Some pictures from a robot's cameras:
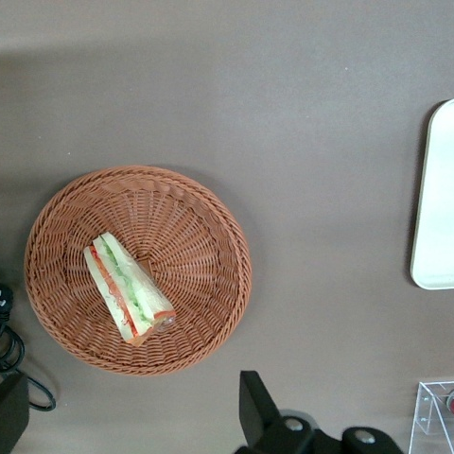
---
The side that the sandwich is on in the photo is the left.
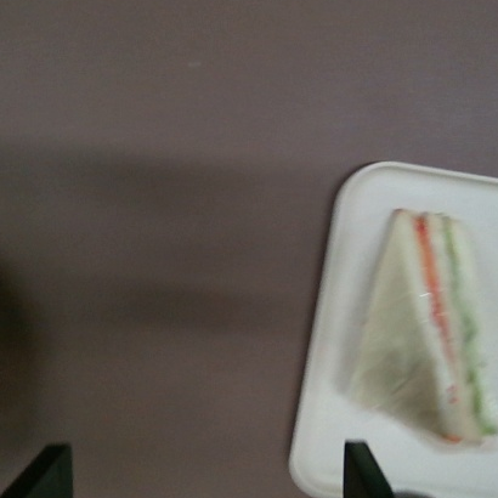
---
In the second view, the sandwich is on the right.
